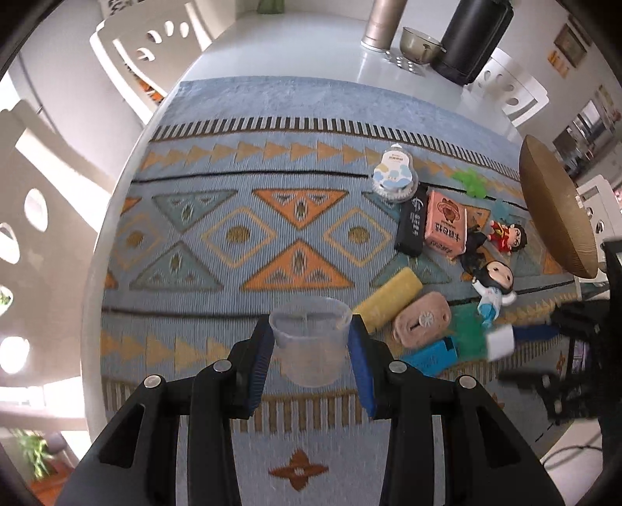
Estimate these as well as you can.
Question: the depth at the pink box near [446, 224]? In cm, please. Tell me briefly.
Answer: About 19 cm from the camera.

Question: Does the gap between the lens and the patterned blue mat near [233, 233] exceed 40 cm?
Answer: No

Question: whats closer to the camera the surface at [414, 118] or the black case near [411, 225]
Tell me briefly.
Answer: The black case near [411, 225] sits closer.

Question: Estimate the distance between the camera and the round white-blue pack near [395, 177]. In cm, please. Tell me briefly.
Answer: Around 20 cm.

Question: Measure how far the patterned blue mat near [233, 233] and the pink box near [446, 224] are from each other. In cm, please. Tell me briefly.
Answer: ~18 cm

Question: Compare the depth of the surface at [466, 260] and the surface at [283, 130]; which is closer to the camera? Tell me briefly.
Answer: Should be the surface at [466, 260].

Question: How far into the scene is the surface at [266, 139], counting from the camera? In cm, please. Tell me briefly.
Answer: Estimated at 22 cm.

